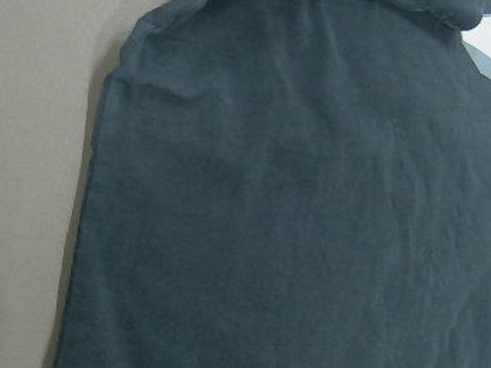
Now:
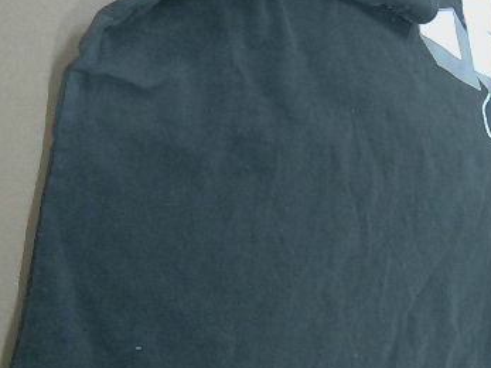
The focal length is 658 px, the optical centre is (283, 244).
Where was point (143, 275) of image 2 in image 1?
[183, 293]
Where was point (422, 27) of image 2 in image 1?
[464, 34]
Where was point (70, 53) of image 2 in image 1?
[110, 62]
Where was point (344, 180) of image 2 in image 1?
[386, 193]
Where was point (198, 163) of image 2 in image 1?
[239, 176]
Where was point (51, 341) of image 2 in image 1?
[89, 363]
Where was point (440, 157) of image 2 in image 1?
[483, 169]
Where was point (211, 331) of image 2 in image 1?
[251, 352]
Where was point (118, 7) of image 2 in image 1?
[159, 14]
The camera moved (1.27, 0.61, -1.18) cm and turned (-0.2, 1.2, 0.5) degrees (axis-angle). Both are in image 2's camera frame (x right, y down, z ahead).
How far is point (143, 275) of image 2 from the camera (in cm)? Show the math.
In image 1: (183, 293)
Lens distortion: small
Without the rotation = (183, 293) rotated by (0.2, -1.2, -0.5) degrees = (169, 292)
Shift in x = 169 − 143 = 26 px
Pixels from centre = 169 − 283 = -114 px
Depth = (focal length × move right − pixels from centre × move ahead) ÷ shift = (658 × 1.27 − (-114) × (-1.18)) ÷ 26 = (835.66 − 134.52) ÷ 26 = 701.14 ÷ 26 = 27.0 cm
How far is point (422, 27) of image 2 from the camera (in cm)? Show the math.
In image 1: (464, 34)
Lens distortion: small
Without the rotation = (464, 34) rotated by (0.2, -1.2, -0.5) degrees = (448, 31)
Shift in x = 448 − 422 = 26 px
Pixels from centre = 448 − 283 = 165 px
Depth = (focal length × move right − pixels from centre × move ahead) ÷ shift = (658 × 1.27 − 165 × (-1.18)) ÷ 26 = (835.66 − (-194.7)) ÷ 26 = 1030.36 ÷ 26 = 39.6 cm
